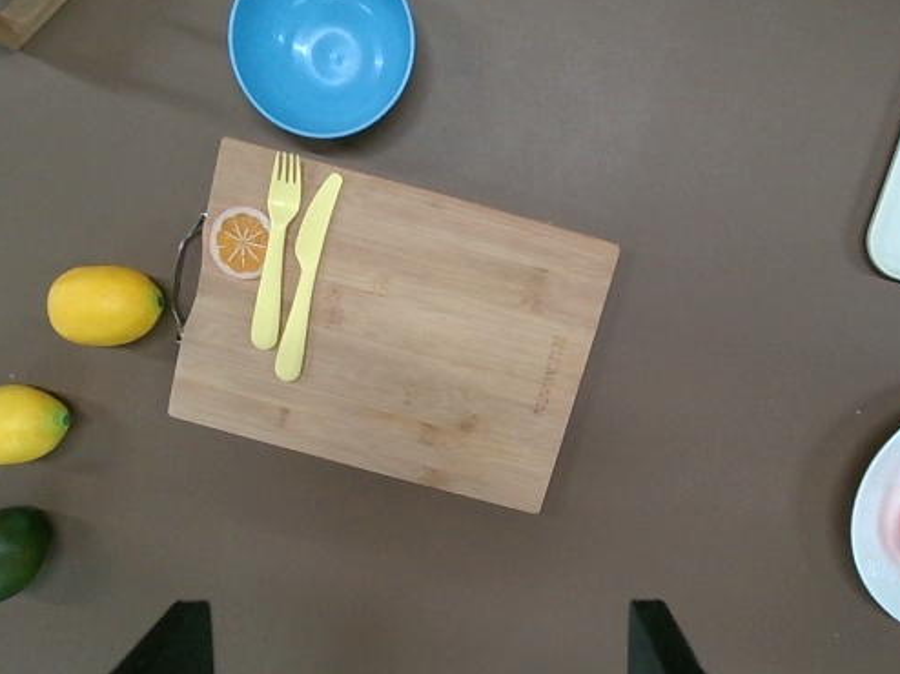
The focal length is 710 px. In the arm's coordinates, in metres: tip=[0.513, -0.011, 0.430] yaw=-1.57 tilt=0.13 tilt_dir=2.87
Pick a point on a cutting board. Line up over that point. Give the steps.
Cutting board: pixel (454, 312)
Going straight down, the gripper lands at: (472, 315)
Offset right in the image ≈ -0.015 m
Offset up in the image ≈ 0.003 m
Image right, in the arm's axes = (cos(yaw), sin(yaw)) = (cos(-1.57), sin(-1.57)) = (0.001, -1.000)
Image up, in the arm's axes = (-sin(yaw), cos(yaw)) = (1.000, 0.001)
Move = offset right × image right + offset up × image up = -0.015 × (0.001, -1.000) + 0.003 × (1.000, 0.001) = (0.003, 0.015) m
New position = tip + move = (0.513, -0.011) + (0.003, 0.015) = (0.516, 0.004) m
Length of the move = √(0.003² + 0.015²) = 0.015 m
Lined up before moving (within 0.02 m)? 0.015 < 0.02, so yes
